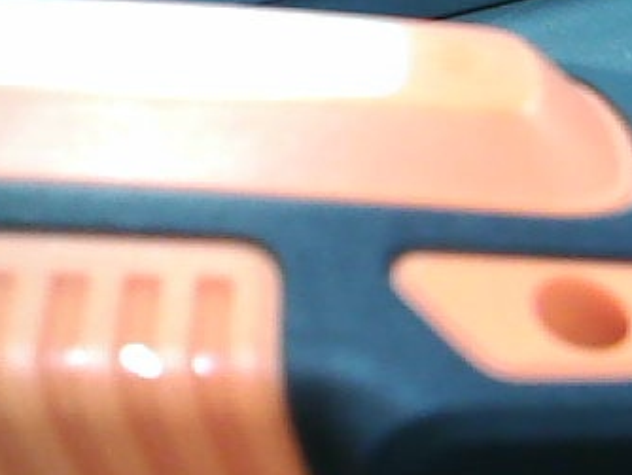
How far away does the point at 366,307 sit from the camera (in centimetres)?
6.1

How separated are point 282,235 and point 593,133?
0.088 ft

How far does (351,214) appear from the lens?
0.07 meters

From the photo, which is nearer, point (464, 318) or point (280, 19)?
point (464, 318)

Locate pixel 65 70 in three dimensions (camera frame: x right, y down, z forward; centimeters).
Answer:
(-2.0, -1.4, 7.9)

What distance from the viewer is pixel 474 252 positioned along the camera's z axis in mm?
64

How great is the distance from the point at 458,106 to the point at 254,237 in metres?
0.02

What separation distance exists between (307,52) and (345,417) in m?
0.04

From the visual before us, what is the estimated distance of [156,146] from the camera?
0.07 m

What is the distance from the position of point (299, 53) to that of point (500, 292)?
3.2cm

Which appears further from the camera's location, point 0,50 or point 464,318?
point 0,50

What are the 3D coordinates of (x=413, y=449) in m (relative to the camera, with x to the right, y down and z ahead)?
(0.006, 0.013, 0.057)

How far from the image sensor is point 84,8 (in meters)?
0.09

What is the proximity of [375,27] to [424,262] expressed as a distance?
1.29 inches

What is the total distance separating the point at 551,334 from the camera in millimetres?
60

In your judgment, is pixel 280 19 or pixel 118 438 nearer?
pixel 118 438

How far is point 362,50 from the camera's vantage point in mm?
83

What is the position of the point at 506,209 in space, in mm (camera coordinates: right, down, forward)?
(14, -2, 66)

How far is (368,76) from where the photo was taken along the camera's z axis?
7.9cm

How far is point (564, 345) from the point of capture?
0.06 m
